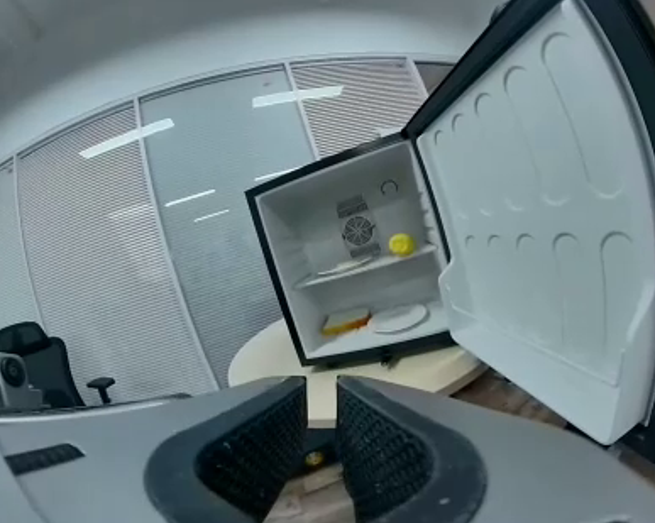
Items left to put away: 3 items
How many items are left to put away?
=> There are 3 items left to put away.
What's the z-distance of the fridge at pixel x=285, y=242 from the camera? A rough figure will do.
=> 64 centimeters
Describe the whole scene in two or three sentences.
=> A small fridge with a white interior and dark edges stands open on a pale round table, with a round yellow item on its shelf and a white plate and a yellow-orange item below. Behind it are glass partitions with blinds, and a black office chair is on the left. A gripper with dark textured pads reaches in from the bottom of the view.
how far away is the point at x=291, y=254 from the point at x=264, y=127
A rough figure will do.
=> 128 centimeters
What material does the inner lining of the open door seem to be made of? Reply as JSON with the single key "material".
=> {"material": "plastic"}
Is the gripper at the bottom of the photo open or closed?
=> The gripper is open, with a gap between its two jaws.
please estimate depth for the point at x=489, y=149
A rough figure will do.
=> 27 centimeters
